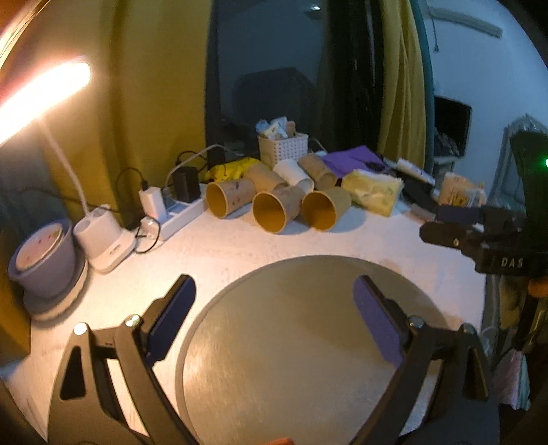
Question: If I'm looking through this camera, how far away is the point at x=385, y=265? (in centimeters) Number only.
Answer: 28.0

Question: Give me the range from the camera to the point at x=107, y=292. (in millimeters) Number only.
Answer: 236

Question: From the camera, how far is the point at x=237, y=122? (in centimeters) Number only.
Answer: 54.7

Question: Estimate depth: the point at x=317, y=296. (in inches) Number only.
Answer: 9.6

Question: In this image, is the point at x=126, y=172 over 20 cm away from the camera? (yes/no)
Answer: yes

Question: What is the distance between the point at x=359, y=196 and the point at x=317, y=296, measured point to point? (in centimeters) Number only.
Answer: 24.7

